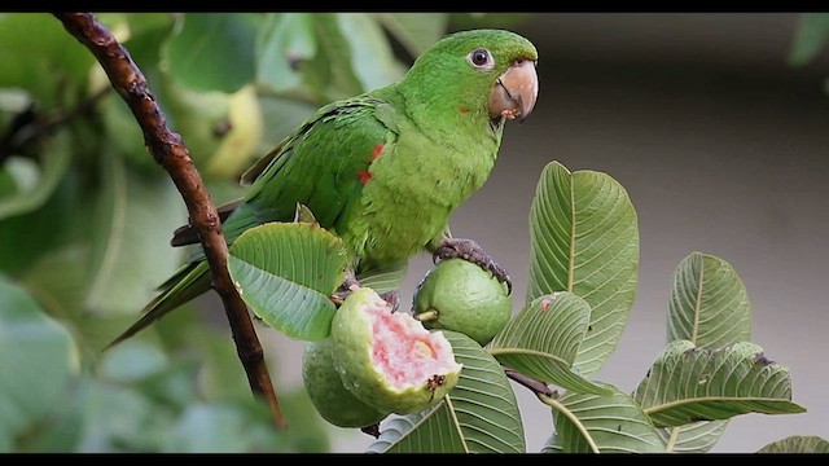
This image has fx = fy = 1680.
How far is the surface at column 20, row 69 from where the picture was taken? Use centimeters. 133.2
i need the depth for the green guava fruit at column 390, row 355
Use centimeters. 82.2
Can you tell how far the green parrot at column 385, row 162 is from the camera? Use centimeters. 104.0
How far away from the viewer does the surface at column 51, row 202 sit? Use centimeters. 137.8
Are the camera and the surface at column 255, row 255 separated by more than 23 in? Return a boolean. true
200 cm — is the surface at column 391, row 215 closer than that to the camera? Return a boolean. true
